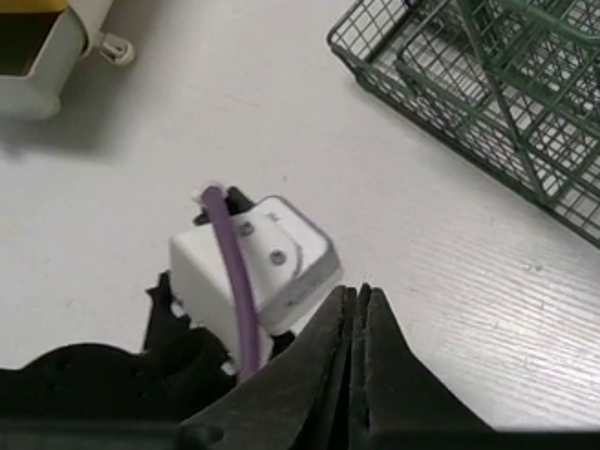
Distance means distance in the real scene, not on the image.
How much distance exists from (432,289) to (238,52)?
0.859ft

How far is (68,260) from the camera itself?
568 millimetres

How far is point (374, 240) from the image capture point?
1.477ft

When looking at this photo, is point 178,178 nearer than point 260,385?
No

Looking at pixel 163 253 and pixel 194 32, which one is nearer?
pixel 163 253

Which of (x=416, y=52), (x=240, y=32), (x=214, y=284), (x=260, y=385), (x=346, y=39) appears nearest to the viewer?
(x=260, y=385)

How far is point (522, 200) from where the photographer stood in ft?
1.358

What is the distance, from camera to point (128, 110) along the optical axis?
602mm

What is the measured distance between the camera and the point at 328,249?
0.286 meters

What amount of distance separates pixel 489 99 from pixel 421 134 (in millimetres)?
49

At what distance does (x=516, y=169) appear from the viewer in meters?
0.416

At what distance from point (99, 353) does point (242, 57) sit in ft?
1.239

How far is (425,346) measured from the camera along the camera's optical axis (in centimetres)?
40.8

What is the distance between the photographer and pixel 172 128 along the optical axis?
0.571m

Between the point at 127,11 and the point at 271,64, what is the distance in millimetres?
180

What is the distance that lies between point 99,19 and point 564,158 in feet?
1.215

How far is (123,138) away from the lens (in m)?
0.593

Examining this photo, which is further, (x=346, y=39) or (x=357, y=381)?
(x=346, y=39)

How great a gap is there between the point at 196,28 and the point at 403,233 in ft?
0.903

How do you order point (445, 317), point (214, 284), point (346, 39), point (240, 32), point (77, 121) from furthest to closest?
1. point (77, 121)
2. point (240, 32)
3. point (346, 39)
4. point (445, 317)
5. point (214, 284)

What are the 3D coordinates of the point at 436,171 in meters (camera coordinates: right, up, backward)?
(0.087, 0.034, -0.449)

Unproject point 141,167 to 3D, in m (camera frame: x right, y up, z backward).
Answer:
(-0.120, 0.044, -0.570)

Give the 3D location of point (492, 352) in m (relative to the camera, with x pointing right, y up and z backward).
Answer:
(0.107, -0.070, -0.388)
